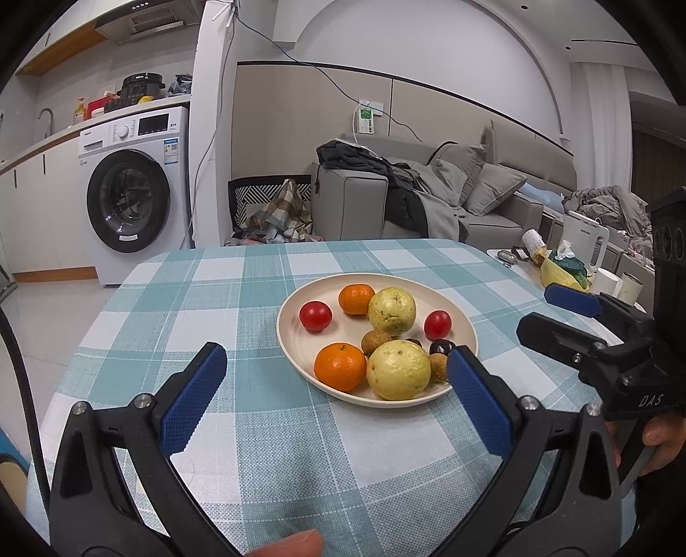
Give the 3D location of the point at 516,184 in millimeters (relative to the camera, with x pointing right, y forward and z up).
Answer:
(1112, 1297, 514)

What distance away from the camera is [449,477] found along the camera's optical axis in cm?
12.4

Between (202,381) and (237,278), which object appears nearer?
(202,381)

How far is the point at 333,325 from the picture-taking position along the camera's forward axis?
0.272 meters

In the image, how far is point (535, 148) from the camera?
184.8 cm

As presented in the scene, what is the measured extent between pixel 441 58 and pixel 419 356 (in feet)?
7.351

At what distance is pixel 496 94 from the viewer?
1648 millimetres

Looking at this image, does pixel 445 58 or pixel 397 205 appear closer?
pixel 397 205

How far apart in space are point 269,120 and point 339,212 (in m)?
0.887

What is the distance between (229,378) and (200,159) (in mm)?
1065

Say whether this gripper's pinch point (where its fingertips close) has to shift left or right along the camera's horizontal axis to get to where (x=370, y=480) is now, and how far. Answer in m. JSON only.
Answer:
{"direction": "right", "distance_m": 0.022}

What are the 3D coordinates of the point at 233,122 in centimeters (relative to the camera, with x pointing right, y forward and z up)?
(-63.7, 135.5, 89.3)

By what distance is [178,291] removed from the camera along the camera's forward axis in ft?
1.027

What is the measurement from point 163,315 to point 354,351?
0.230 metres

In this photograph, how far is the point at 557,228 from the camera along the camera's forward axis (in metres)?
0.968

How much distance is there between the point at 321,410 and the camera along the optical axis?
0.596 ft

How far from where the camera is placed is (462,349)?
100 millimetres

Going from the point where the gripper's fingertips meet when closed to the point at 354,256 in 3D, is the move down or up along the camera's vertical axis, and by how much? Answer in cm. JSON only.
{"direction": "up", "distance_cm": 5.6}

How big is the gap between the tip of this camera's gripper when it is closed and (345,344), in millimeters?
76

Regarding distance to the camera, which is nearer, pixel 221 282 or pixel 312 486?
pixel 312 486

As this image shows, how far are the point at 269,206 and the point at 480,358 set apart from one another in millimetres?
1465

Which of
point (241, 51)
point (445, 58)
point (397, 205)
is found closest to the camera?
point (397, 205)

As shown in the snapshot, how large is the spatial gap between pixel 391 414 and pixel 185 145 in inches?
47.41

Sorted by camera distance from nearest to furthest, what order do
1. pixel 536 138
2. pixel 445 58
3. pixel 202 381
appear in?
pixel 202 381 → pixel 445 58 → pixel 536 138

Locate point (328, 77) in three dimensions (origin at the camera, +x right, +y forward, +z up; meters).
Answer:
(-0.051, 1.364, 1.213)

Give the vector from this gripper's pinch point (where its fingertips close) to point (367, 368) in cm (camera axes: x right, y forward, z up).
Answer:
(2.3, 5.4, -4.0)

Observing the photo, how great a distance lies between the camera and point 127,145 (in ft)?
2.541
